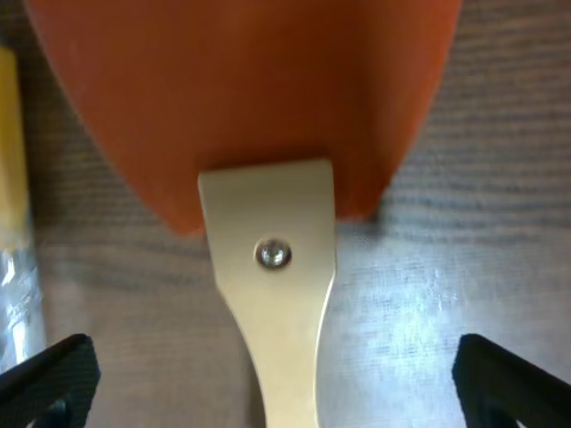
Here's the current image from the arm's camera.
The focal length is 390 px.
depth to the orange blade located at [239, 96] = 0.09 metres
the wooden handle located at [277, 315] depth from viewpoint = 0.11 metres
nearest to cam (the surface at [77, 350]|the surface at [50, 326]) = The surface at [77, 350]
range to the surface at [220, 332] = 0.13 metres
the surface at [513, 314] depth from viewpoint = 0.14 metres
